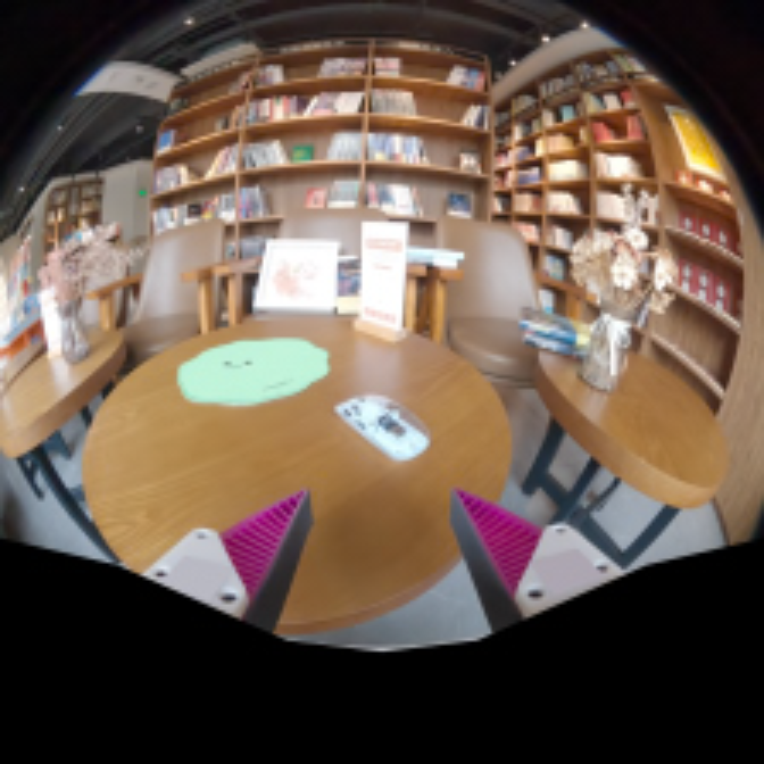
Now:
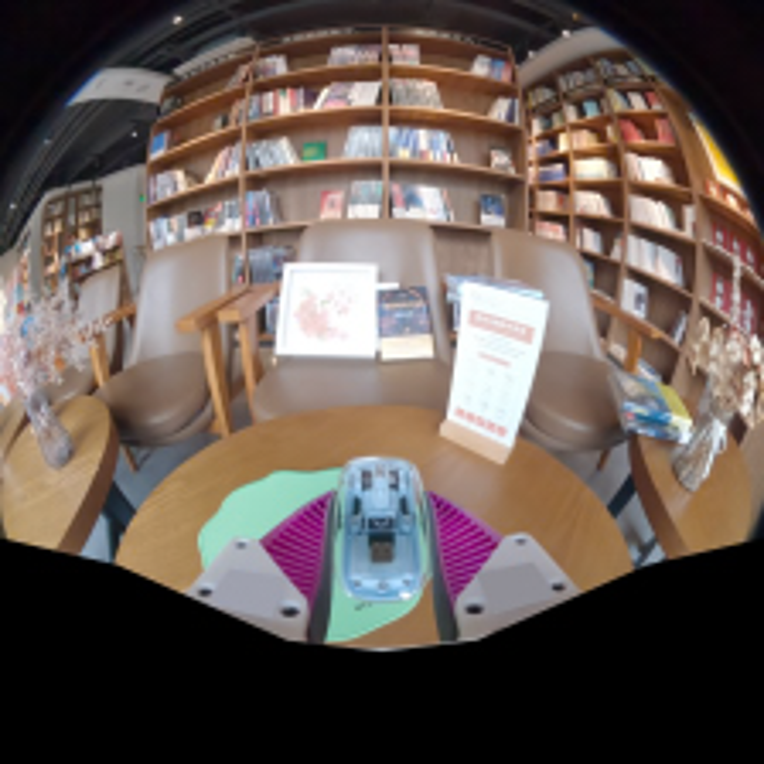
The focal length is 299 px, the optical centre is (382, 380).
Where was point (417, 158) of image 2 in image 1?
[391, 160]
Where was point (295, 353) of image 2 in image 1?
[270, 306]
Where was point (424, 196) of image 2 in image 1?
[395, 193]
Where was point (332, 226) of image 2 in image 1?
[307, 213]
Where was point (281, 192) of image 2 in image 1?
[271, 189]
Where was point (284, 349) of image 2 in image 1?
[262, 303]
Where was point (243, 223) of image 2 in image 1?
[237, 214]
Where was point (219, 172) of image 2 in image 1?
[218, 169]
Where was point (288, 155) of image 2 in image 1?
[279, 156]
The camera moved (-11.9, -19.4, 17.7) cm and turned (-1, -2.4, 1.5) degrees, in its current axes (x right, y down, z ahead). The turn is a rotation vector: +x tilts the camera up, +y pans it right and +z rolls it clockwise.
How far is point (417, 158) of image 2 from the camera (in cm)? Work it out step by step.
Same point in image 1: (391, 160)
Lens distortion: too large to triangulate
Estimated depth ≈ 136.8 cm
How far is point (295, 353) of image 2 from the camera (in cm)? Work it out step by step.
Same point in image 1: (270, 306)
Lens distortion: too large to triangulate
Estimated depth ≈ 85.4 cm
